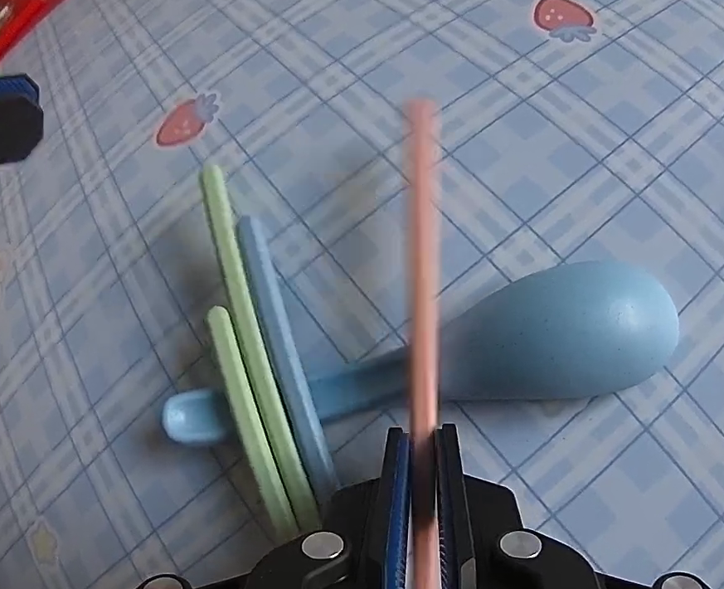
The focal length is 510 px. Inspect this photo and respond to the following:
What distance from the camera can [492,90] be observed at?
0.165 meters

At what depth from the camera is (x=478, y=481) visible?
9.5cm

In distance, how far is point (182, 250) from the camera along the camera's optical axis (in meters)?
0.175

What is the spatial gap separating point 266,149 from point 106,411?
0.109m

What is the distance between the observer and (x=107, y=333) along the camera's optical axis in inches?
6.79

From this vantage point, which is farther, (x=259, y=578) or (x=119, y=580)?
(x=119, y=580)

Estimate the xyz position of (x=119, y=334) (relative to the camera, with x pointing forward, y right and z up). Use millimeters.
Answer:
(171, -88, -13)

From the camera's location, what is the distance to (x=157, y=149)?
19.7cm

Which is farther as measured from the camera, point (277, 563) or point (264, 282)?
point (264, 282)

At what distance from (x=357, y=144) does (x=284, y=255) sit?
46mm

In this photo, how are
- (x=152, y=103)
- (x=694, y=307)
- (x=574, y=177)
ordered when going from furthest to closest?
(x=152, y=103) > (x=574, y=177) > (x=694, y=307)

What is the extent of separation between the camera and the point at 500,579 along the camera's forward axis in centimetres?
7.0

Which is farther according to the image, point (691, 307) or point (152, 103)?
point (152, 103)

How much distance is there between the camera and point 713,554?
10.0cm

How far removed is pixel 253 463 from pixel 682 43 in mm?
210

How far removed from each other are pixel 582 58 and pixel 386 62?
0.074 metres

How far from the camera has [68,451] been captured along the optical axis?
0.161m

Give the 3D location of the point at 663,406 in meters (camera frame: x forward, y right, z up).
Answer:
(0.118, 0.081, -0.029)

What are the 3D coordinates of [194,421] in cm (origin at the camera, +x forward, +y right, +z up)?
(13.6, -4.8, -3.5)

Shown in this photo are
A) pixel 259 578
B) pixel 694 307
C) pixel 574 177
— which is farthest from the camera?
pixel 574 177

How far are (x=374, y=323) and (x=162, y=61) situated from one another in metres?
0.176

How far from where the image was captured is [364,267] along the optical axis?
154 millimetres

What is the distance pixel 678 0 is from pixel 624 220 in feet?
0.400
